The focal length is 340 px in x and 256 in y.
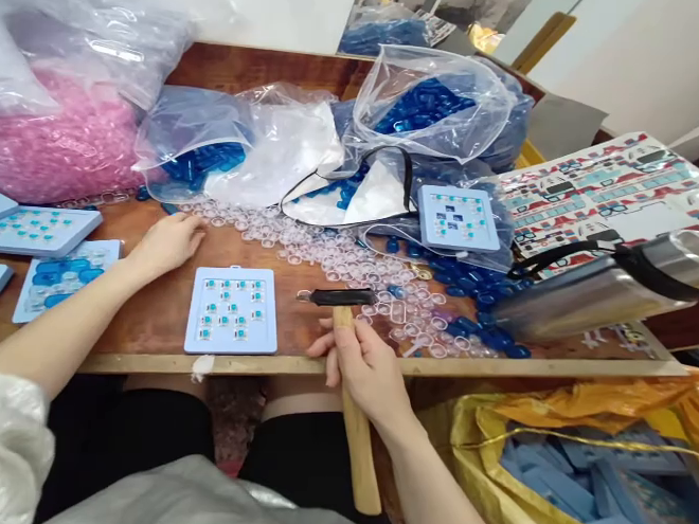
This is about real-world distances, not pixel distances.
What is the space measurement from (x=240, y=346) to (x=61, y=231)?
286 millimetres

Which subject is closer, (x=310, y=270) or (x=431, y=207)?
(x=310, y=270)

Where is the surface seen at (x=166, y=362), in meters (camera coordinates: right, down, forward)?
(-0.188, 0.139, 0.341)

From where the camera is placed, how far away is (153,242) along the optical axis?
0.344 metres

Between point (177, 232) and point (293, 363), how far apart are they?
0.232 meters

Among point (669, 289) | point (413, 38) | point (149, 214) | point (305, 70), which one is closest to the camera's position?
point (669, 289)

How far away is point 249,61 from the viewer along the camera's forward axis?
1.924ft

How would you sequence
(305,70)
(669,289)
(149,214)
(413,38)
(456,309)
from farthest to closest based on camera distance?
1. (413,38)
2. (305,70)
3. (456,309)
4. (149,214)
5. (669,289)

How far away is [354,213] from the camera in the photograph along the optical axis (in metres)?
0.535

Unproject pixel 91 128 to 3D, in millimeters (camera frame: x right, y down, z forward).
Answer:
(-325, -222, 337)

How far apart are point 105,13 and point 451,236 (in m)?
0.652

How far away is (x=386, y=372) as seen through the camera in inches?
14.05

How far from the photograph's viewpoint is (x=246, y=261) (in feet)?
1.482

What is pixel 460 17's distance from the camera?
4.158 meters

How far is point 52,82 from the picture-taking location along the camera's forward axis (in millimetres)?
342

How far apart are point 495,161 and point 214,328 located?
55.5cm

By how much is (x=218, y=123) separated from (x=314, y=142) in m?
0.216

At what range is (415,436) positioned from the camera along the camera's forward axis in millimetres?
349

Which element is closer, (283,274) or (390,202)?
(283,274)

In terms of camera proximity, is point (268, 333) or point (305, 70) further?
point (305, 70)

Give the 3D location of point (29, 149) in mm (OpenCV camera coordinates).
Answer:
(-380, -172, 304)

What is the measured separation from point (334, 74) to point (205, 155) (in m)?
0.397

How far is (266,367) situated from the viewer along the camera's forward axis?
37.6 centimetres
